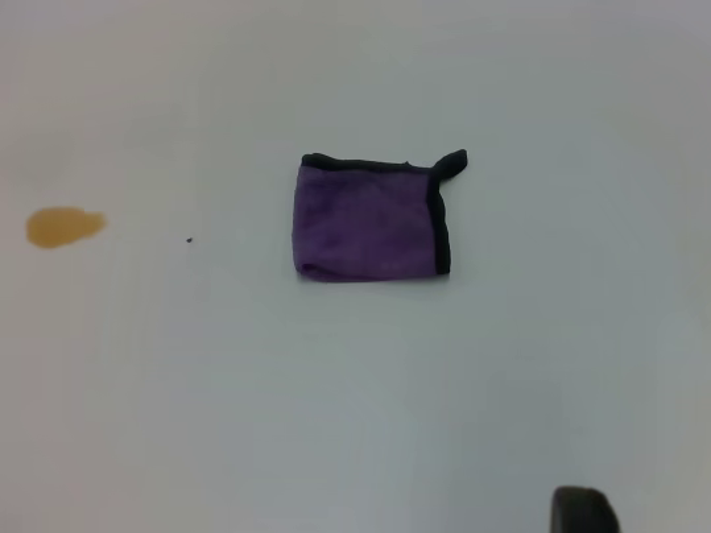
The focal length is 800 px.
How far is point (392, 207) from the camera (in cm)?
59.6
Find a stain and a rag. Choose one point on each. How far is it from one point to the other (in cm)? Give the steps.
Stain: pixel (62, 228), depth ~ 59.3 cm
Rag: pixel (371, 220), depth ~ 58.9 cm
Offset in the image plane ~ 22.6 cm
Depth offset = 59.3 - 58.9 = 0.4 cm
Distance = sqrt(offset in the image plane**2 + depth offset**2) = sqrt(22.6**2 + 0.4**2) = 22.6 cm
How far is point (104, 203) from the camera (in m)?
0.61
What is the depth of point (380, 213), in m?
0.59
